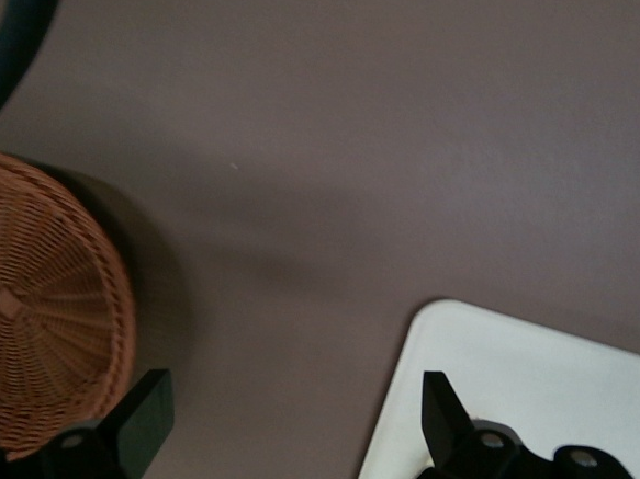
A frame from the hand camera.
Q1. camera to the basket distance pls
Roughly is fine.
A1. about 41 cm

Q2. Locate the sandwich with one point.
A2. No sandwich in view, so I can't say.

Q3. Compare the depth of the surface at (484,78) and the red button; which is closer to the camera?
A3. I can't find the red button in this picture.

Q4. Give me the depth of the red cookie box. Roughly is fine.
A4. I can't see the red cookie box here.

